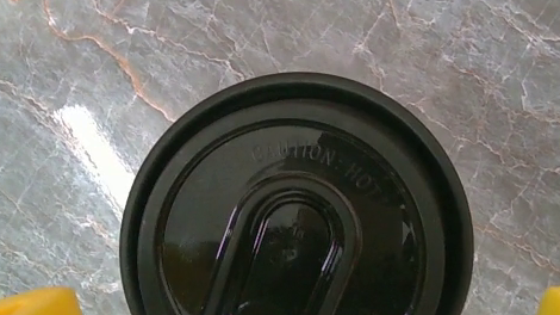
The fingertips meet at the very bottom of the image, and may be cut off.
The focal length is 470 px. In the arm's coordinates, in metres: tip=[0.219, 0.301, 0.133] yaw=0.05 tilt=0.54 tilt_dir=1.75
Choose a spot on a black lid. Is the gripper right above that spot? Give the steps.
Black lid: at (297, 239)
Going straight down, the gripper lands at: (315, 281)
Error right in the image ≈ -0.004 m
Error up in the image ≈ 0.010 m
Image right, in the arm's axes = (cos(yaw), sin(yaw)) = (cos(0.05), sin(0.05)) = (0.999, 0.050)
Image up, in the arm's axes = (-sin(yaw), cos(yaw)) = (-0.050, 0.999)
Move = error right × image right + error up × image up = -0.004 × (0.999, 0.050) + 0.010 × (-0.050, 0.999) = (-0.004, 0.010) m
Goal = tip + move = (0.219, 0.301) + (-0.004, 0.010) = (0.215, 0.311) m
Distance to move = √((-0.004)² + 0.010²) = 0.011 m
Lined up (within 0.02 m)? 0.011 < 0.02, so yes
